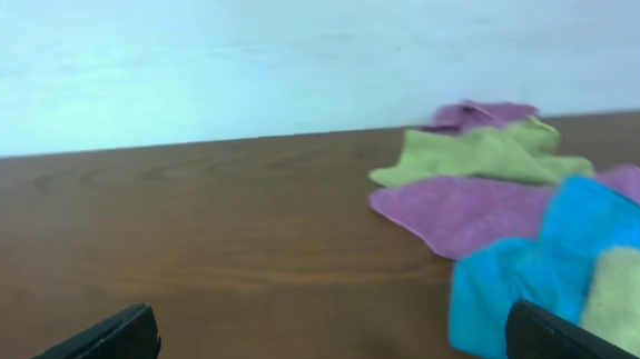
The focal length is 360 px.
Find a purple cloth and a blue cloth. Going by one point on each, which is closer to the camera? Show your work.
Purple cloth: pixel (466, 116), depth ≈ 53.6 cm
Blue cloth: pixel (538, 270), depth ≈ 25.4 cm
Comparison: 25.4 < 53.6
Answer: blue cloth
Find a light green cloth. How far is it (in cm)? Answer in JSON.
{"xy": [505, 155], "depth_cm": 41.5}
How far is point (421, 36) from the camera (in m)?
0.558
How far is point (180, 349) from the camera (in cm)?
31.0
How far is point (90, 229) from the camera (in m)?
0.470
